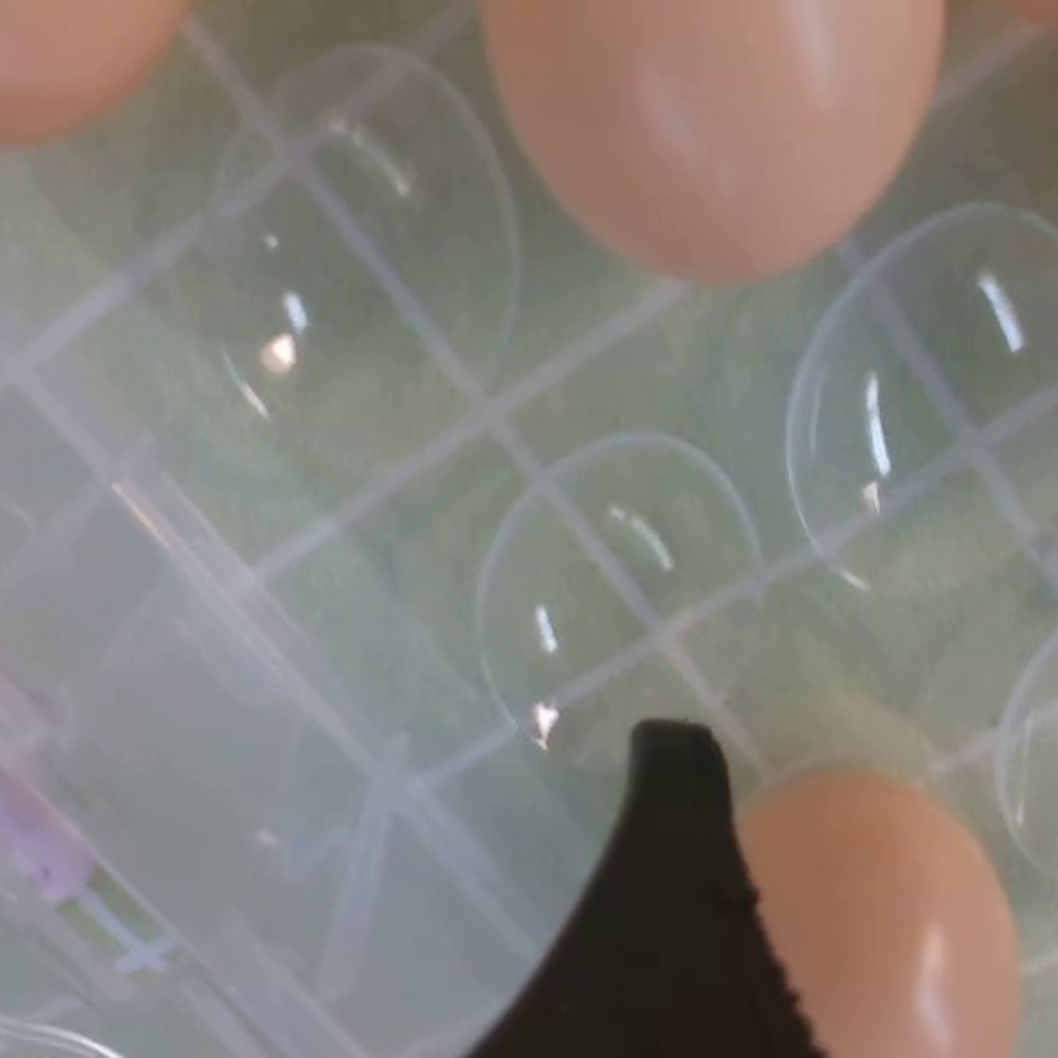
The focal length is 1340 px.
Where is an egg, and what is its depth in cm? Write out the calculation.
Position in the image: (717, 137)
Endpoints: (521, 142), (911, 142)
Size in pixels = 911 − 521 = 390 px
True size ≈ 3.7 cm
Distance = focal length × true size ÷ size in pixels = 1340 × 3.7 ÷ 390 = 12.7 cm
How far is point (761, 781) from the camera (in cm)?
19.6
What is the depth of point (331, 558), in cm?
18.6
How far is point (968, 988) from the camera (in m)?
0.16
